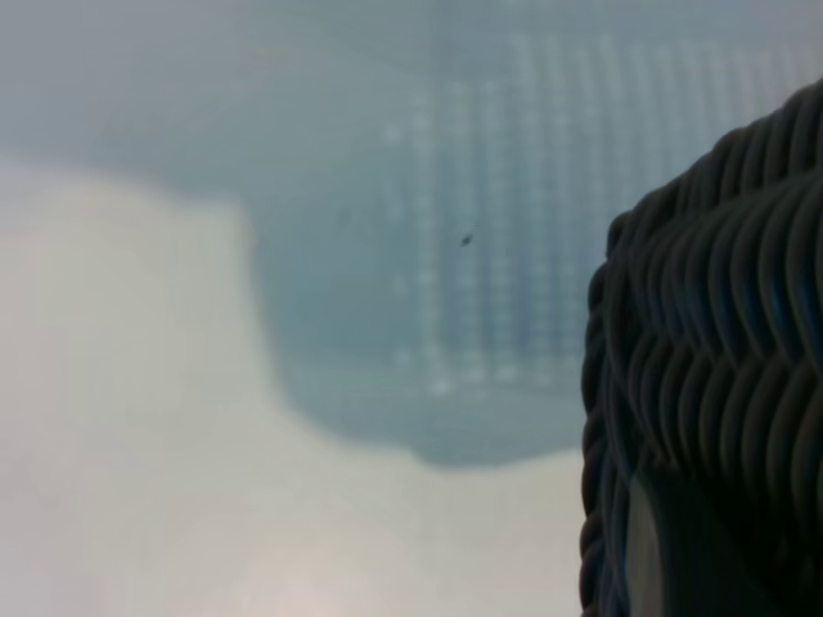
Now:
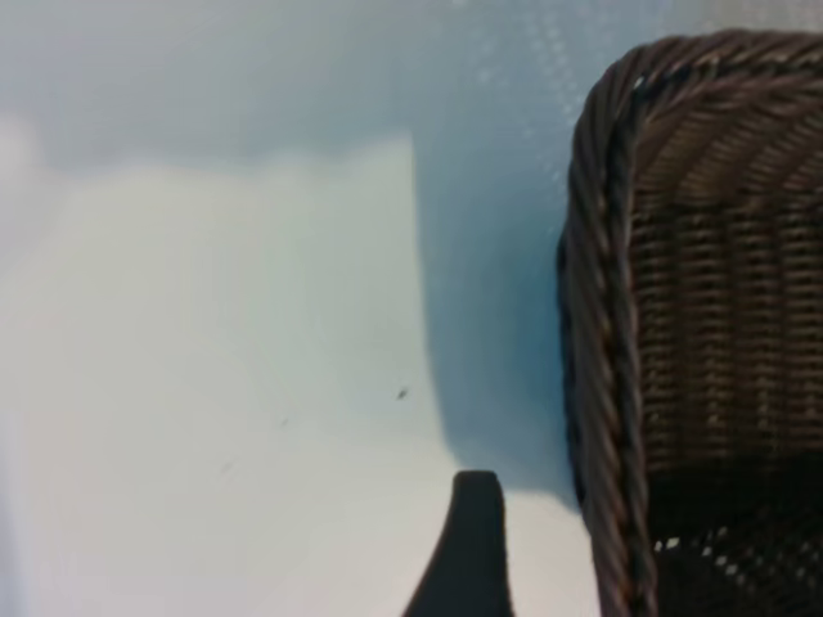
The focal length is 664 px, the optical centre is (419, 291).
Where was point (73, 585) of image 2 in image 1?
[103, 358]
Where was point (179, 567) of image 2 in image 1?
[221, 376]
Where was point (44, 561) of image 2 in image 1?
[79, 320]
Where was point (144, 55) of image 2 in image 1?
out of view
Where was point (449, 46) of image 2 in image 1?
out of view
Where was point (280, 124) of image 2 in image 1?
out of view
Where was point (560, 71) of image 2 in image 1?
[711, 21]
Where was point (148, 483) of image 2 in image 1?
[218, 275]
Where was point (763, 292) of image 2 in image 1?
out of view
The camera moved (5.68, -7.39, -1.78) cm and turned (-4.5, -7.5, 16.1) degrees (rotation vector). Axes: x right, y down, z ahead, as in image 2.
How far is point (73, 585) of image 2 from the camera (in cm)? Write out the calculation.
In image 1: (103, 358)
Lens distortion: small
With the camera's turn undone = (103, 358) rotated by (4.5, 7.5, -16.1) degrees = (227, 373)
Disparity in y = 373 − 585 = -212 px
Pixels from centre = 373 − 291 = 82 px
Depth = (focal length × move down − pixels from centre × move ahead) ÷ disparity = (664 × (-7.39) − 82 × (-1.78)) ÷ (-212) = (-4906.96 − (-145.96)) ÷ (-212) = -4761 ÷ (-212) = 22.5 cm
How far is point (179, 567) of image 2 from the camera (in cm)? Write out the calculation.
In image 1: (221, 376)
Lens distortion: small
With the camera's turn undone = (221, 376) rotated by (4.5, 7.5, -16.1) degrees = (336, 360)
Disparity in y = 360 − 567 = -207 px
Pixels from centre = 360 − 291 = 69 px
Depth = (focal length × move down − pixels from centre × move ahead) ÷ disparity = (664 × (-7.39) − 69 × (-1.78)) ÷ (-207) = (-4906.96 − (-122.82)) ÷ (-207) = -4784.14 ÷ (-207) = 23.1 cm
